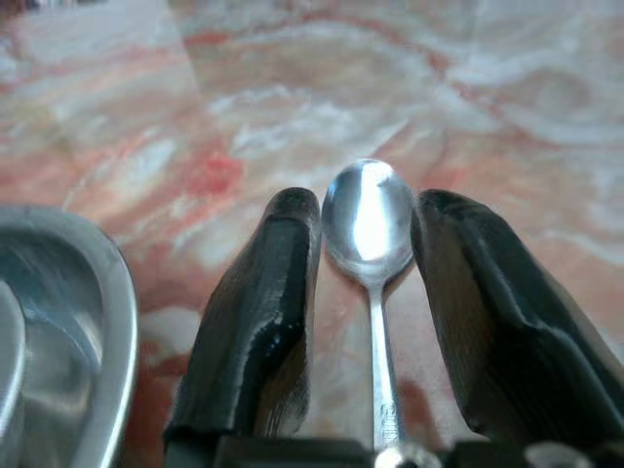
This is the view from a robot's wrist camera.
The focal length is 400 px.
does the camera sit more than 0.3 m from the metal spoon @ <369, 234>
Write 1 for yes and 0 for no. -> 0
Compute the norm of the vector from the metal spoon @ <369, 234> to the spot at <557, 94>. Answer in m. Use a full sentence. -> The distance from the metal spoon @ <369, 234> to the spot at <557, 94> is 0.167 m.
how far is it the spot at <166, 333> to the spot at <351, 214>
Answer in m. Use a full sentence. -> The distance of the spot at <166, 333> from the spot at <351, 214> is about 0.079 m.
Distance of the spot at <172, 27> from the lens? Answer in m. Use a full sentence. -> Along the camera's viewing axis, the spot at <172, 27> is 0.440 m out.
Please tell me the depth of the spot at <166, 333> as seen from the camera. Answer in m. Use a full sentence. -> The image puts the spot at <166, 333> at a depth of 0.137 m.
